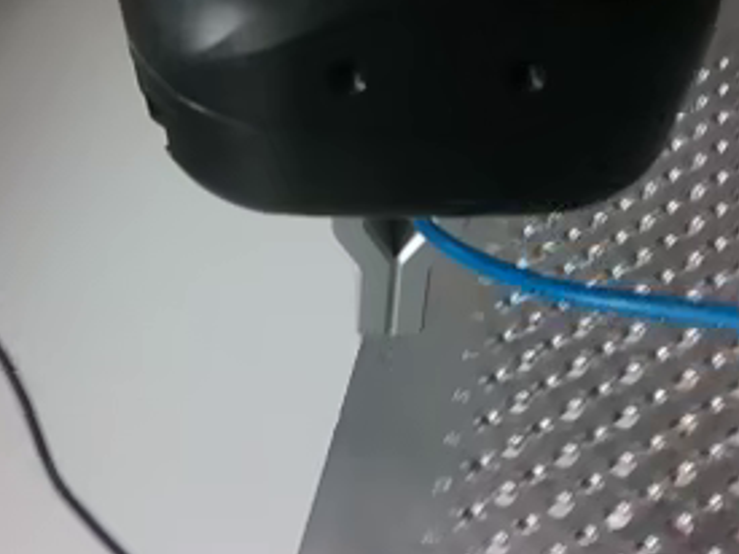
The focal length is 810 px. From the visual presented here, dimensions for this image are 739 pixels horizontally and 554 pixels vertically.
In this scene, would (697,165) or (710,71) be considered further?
(710,71)

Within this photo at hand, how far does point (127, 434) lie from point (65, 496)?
4.2cm

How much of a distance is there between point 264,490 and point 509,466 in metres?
0.098

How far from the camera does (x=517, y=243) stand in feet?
1.253

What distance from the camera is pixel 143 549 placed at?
32.4 centimetres

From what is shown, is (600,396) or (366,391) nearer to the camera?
(600,396)

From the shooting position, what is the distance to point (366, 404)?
34.4 centimetres

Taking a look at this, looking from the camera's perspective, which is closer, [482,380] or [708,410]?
[708,410]

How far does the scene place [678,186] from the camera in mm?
384

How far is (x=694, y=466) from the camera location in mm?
303

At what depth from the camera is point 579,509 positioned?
301 mm

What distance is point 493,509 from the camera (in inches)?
12.07

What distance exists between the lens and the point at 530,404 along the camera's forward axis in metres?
0.330

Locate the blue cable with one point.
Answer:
(659,305)

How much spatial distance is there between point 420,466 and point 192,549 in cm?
9.6

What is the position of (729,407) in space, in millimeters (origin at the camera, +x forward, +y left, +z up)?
(314, -135, -49)

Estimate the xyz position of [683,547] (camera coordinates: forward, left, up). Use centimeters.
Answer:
(28.6, -10.8, -9.3)
